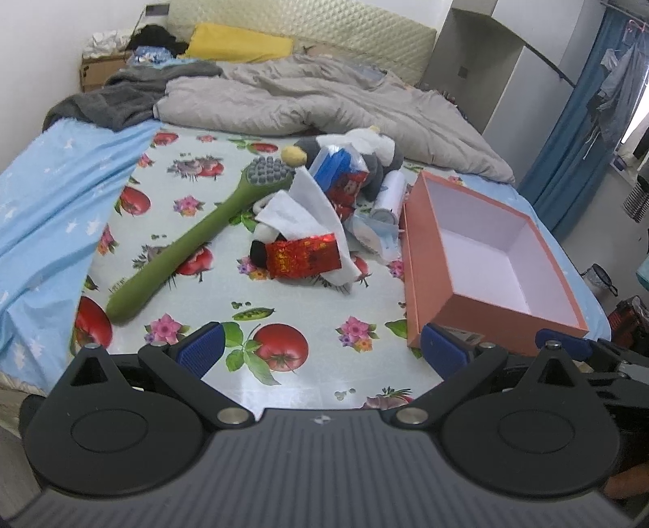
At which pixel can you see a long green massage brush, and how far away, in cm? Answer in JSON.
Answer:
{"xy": [191, 240], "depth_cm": 41.8}

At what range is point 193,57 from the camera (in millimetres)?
1326

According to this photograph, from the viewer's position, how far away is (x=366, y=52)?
1710mm

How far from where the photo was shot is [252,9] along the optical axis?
1403 mm

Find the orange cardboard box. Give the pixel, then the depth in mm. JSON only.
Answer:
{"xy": [426, 260], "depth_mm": 439}

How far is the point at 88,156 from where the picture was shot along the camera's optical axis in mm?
512

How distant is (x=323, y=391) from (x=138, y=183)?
48.2cm

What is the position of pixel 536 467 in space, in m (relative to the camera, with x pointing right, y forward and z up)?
(0.040, 0.035, -0.039)

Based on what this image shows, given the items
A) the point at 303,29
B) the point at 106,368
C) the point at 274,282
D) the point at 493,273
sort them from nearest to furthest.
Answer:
the point at 106,368 → the point at 274,282 → the point at 493,273 → the point at 303,29

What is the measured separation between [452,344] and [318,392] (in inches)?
10.45

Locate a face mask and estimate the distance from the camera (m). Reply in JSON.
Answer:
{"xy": [375, 234], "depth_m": 0.541}

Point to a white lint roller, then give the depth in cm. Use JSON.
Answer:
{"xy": [390, 195], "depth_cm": 60.3}

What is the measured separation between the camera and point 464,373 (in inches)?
2.94

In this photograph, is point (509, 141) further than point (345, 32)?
Yes

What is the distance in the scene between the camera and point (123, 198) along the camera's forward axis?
0.43 m

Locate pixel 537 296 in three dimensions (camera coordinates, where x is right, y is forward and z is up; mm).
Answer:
(443, 511, -84)

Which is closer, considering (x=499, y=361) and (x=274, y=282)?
(x=499, y=361)

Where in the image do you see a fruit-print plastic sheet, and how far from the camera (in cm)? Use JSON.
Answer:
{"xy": [195, 191], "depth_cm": 53.3}

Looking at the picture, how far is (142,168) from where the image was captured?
1.702ft

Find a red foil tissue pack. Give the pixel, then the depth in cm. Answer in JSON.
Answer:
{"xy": [304, 254], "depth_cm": 42.6}

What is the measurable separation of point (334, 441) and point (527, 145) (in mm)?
2691

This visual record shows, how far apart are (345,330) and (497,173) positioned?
97.7 cm

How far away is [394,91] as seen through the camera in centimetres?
115.3
